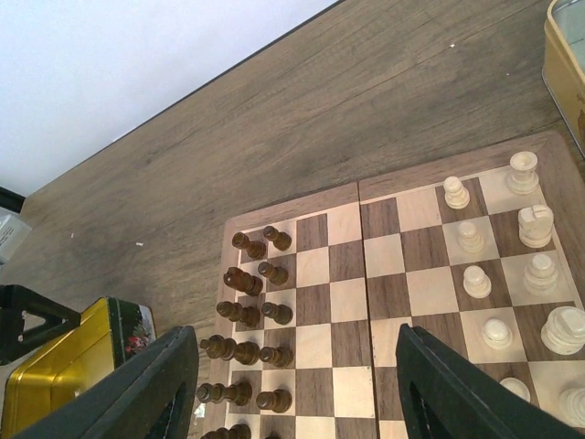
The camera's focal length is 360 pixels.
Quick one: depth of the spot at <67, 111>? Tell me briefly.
Maybe 0.601 metres.
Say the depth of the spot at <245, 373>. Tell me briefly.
I'd estimate 0.282 metres.
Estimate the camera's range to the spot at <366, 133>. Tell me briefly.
Close to 0.352 metres.
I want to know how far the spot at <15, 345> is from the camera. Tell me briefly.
The camera is 0.306 metres from the spot at <15, 345>.
